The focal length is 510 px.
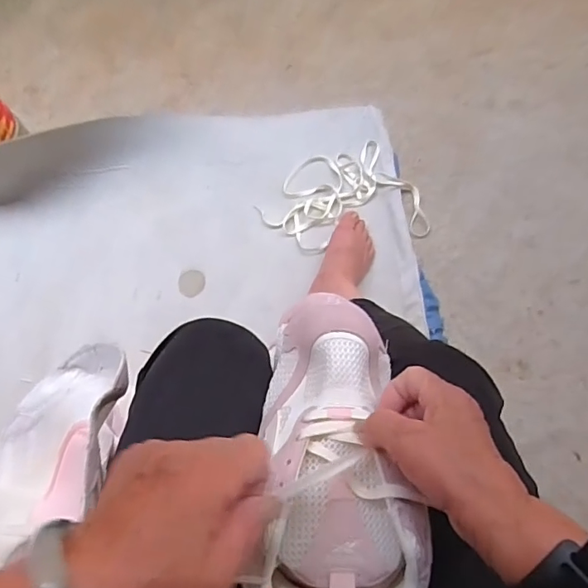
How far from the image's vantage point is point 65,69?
1.022 meters

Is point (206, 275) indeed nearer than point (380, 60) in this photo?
Yes

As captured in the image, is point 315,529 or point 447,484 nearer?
point 447,484

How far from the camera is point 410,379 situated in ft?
1.131

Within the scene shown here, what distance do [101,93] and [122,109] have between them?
0.062m

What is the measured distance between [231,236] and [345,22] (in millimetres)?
527

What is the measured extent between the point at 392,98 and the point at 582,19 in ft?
1.293

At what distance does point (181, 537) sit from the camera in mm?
211

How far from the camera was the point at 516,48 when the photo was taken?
0.990 m

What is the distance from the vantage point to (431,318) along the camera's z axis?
2.688 ft

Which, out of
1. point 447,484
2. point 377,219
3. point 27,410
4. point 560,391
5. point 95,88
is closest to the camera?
point 447,484

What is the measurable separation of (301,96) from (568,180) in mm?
522

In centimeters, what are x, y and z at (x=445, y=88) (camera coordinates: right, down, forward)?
(29.3, -39.9, 98.4)

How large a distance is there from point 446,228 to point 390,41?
0.429m

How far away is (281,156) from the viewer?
92.0 centimetres

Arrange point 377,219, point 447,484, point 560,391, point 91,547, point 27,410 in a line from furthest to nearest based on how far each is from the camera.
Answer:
point 377,219 > point 560,391 > point 27,410 > point 447,484 > point 91,547

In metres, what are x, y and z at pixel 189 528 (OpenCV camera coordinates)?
(-0.044, 0.098, 0.212)

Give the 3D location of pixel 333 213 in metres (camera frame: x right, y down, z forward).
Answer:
(0.069, -0.141, 0.887)

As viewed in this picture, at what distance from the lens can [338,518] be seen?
31.9 cm

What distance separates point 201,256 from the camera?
0.872 metres

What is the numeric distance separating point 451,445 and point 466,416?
2.6 cm

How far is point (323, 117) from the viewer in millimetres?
953
